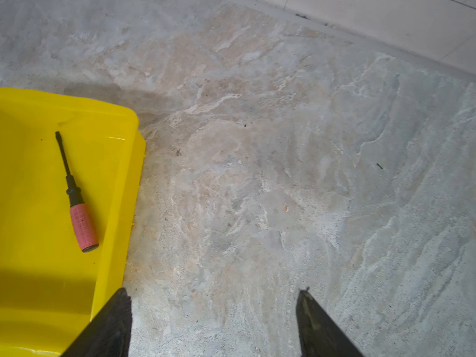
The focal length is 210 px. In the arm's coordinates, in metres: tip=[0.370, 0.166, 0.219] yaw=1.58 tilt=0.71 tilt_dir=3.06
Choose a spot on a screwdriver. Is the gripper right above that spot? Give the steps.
Screwdriver: at (83, 225)
Where the gripper would land: (213, 253)
Offset right in the image ~ -0.162 m
Offset up in the image ~ 0.036 m
Image right, in the arm's axes = (cos(yaw), sin(yaw)) = (cos(1.58), sin(1.58)) = (-0.009, 1.000)
Image up, in the arm's axes = (-sin(yaw), cos(yaw)) = (-1.000, -0.009)
Move = offset right * image right + offset up * image up = -0.162 * (-0.009, 1.000) + 0.036 * (-1.000, -0.009) = (-0.035, -0.162) m
Goal = tip + move = (0.370, 0.166) + (-0.035, -0.162) = (0.335, 0.004) m
Length of the move = sqrt((-0.035)**2 + (-0.162)**2) = 0.166 m
Lined up (within 0.02 m)? 0.166 >= 0.02, so no
